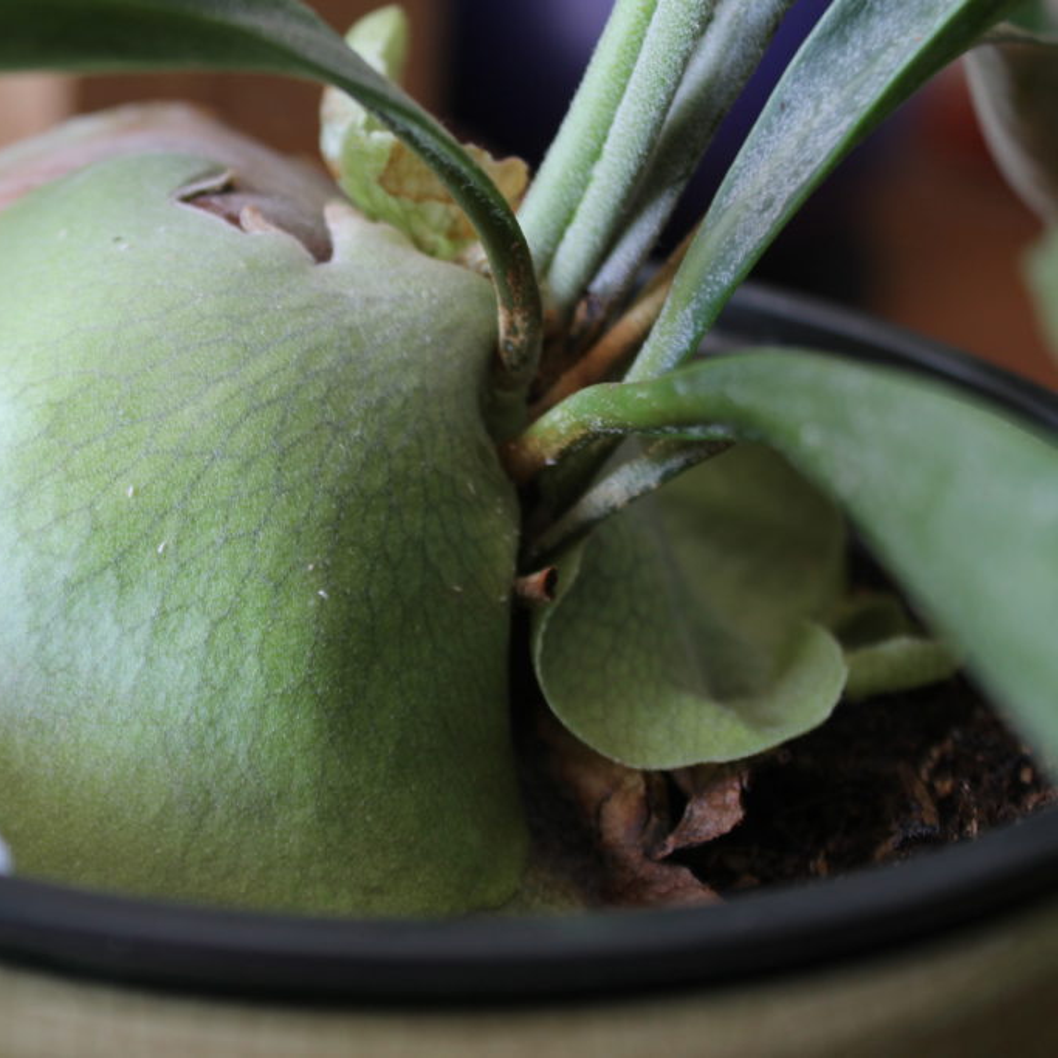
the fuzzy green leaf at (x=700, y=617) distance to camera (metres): 0.315
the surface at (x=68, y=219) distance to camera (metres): 0.283
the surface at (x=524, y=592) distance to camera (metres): 0.271
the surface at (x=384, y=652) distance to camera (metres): 0.260
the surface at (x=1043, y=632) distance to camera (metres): 0.200
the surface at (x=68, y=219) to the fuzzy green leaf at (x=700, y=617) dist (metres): 0.097
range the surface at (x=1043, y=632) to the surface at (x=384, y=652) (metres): 0.079
